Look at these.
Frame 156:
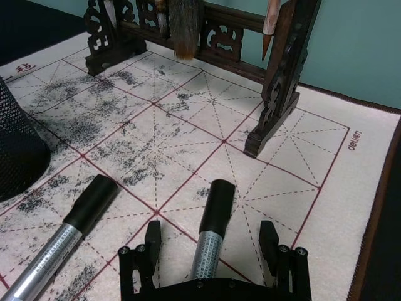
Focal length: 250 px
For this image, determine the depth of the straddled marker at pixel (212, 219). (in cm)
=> That's 17.7 centimeters.
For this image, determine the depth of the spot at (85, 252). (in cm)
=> The depth is 17.9 centimeters.
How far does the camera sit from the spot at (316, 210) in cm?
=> It's roughly 20.0 centimeters from the lens.
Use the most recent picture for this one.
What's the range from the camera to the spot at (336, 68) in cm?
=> Somewhere near 29.0 centimeters.
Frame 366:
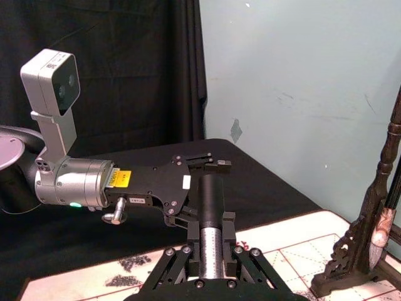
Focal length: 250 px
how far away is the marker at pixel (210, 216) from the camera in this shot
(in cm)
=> Depth: 16.2 centimeters.
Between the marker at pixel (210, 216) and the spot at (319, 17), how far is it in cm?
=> Roughly 41.5 centimeters.
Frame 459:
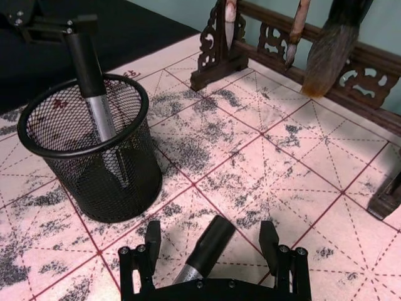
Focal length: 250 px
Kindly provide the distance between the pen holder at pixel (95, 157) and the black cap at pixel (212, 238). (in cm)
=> Just about 10.5 centimeters.
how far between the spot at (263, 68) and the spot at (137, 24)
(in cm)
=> approx 27.3 centimeters
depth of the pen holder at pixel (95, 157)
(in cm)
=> Roughly 15.8 centimeters.
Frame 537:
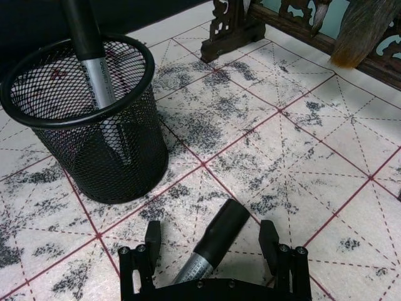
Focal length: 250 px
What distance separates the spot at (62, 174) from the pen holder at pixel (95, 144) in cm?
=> About 9.5 centimeters.
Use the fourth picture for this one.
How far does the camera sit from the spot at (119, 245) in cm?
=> 17.8 centimeters, roughly.
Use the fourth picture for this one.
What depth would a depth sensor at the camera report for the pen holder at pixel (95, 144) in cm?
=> Somewhere near 14.5 centimeters.
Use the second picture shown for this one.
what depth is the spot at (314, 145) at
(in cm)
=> The camera is 46.3 centimeters from the spot at (314, 145).
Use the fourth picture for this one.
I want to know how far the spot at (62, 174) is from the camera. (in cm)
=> It's roughly 21.5 centimeters from the lens.
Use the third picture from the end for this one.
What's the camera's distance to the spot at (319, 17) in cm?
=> Roughly 41.1 centimeters.
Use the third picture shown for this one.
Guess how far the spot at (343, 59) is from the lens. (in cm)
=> Roughly 19.7 centimeters from the viewpoint.
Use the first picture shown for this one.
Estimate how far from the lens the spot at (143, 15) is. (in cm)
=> The depth is 28.9 centimeters.
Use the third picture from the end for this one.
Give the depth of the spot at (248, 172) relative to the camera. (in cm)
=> It's 56.1 centimeters away.
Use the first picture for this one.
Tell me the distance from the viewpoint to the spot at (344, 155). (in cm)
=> I'd say 23.8 centimeters.
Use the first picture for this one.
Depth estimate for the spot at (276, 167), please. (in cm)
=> Maybe 22.9 centimeters.
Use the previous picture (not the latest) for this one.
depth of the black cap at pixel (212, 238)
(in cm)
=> Somewhere near 18.9 centimeters.
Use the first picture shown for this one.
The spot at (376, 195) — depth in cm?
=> Somewhere near 20.7 centimeters.
